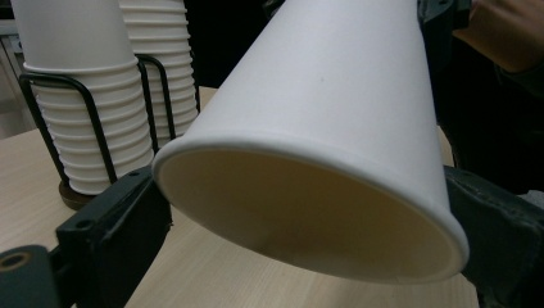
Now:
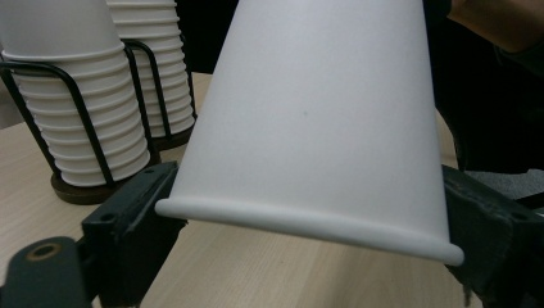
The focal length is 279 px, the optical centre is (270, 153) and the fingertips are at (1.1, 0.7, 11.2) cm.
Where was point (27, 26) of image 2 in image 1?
[50, 41]
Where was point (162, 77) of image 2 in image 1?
[171, 91]
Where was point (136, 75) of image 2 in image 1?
[147, 88]
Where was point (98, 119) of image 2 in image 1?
[109, 130]
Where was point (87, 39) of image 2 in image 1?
[104, 53]
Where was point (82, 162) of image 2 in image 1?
[91, 170]
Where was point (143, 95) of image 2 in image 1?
[152, 108]
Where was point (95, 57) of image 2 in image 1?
[110, 71]
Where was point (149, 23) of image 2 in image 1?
[161, 40]
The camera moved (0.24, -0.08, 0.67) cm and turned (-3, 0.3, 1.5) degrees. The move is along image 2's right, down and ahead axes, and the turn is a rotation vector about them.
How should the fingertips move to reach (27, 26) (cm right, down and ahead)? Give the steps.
In image 1: (50, 41)
Lens distortion: small, but the parallax is too slight for a reliable depth
Estimated depth ≈ 19.8 cm
Right of the camera ≈ -17.4 cm
Down from the camera ≈ -9.1 cm
From the fingertips = (right, down, depth) - fingertips = (-17.4, -9.1, 19.8) - (1.1, 0.7, 11.2) = (-18.5, -9.8, 8.6) cm
If I closed now, would that point be between the fingertips? no
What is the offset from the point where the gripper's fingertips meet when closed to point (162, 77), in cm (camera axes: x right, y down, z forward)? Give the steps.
In image 1: (171, 91)
Lens distortion: small
With the camera's turn undone = (171, 91) rotated by (3, -0.3, -1.5) degrees = (166, 78)
Shift in x = 166 - 162 = 4 px, too small to triangulate
Estimated depth ≈ 31.7 cm
Right of the camera = (x - centre x) × depth / focal length = (162 - 270) × 31.7 / 279 = -12.3 cm
Down from the camera = (y - centre y) × depth / focal length = (77 - 153) × 31.7 / 279 = -8.6 cm
From the fingertips = (right, down, depth) - fingertips = (-12.3, -8.6, 31.7) - (1.1, 0.7, 11.2) = (-13.4, -9.3, 20.5) cm
If I closed now, would that point be between the fingertips? no
